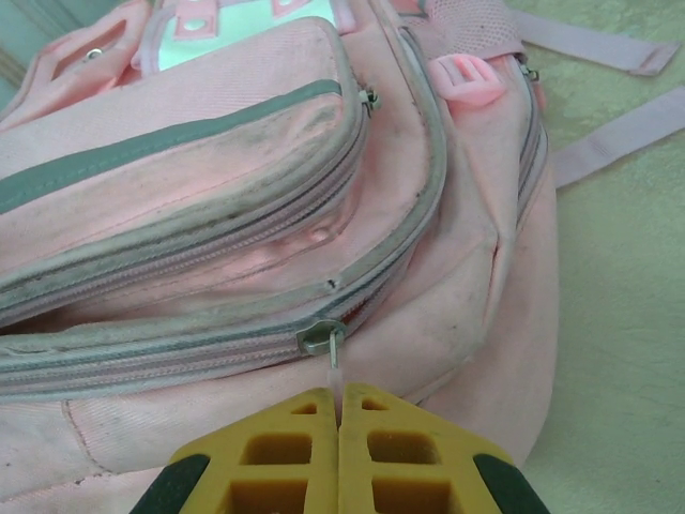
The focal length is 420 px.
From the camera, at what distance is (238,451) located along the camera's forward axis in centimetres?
6.5

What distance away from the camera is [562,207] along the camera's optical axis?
232 mm

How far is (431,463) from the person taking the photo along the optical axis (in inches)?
2.73

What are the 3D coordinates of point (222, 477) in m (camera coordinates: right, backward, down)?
(-0.017, -0.059, 0.031)

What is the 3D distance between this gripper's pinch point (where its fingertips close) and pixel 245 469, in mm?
37

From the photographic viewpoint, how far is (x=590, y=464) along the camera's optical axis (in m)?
0.176

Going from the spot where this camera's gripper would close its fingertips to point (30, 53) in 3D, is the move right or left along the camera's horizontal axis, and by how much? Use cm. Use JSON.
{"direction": "left", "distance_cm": 42.6}

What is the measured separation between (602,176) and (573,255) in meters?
0.053

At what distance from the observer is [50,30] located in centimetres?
57.1

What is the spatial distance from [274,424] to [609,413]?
17.3 centimetres

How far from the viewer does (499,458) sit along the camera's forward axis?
0.063m

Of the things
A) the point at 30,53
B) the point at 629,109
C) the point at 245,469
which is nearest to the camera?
the point at 245,469

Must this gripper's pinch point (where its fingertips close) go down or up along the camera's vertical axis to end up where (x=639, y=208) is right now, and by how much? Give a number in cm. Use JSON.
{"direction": "up", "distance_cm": 6.1}

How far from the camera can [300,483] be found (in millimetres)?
59

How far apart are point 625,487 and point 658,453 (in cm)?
2.0

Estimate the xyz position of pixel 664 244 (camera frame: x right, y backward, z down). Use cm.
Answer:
(15.9, -20.6, -0.5)

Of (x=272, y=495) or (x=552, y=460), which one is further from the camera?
(x=552, y=460)

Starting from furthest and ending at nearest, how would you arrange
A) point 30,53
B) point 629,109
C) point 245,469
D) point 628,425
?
point 30,53
point 629,109
point 628,425
point 245,469

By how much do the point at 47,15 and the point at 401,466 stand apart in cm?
74.1

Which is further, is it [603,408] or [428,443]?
[603,408]

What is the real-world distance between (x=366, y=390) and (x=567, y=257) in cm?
17.5

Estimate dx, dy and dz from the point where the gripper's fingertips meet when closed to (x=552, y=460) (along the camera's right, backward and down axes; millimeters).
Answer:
(90, -88, 54)

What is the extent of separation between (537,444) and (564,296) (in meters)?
0.073

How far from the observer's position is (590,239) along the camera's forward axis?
0.219m

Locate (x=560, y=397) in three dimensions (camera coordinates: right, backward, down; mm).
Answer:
(99, -191, 65)

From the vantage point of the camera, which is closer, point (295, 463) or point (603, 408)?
point (295, 463)

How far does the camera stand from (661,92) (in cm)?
24.3
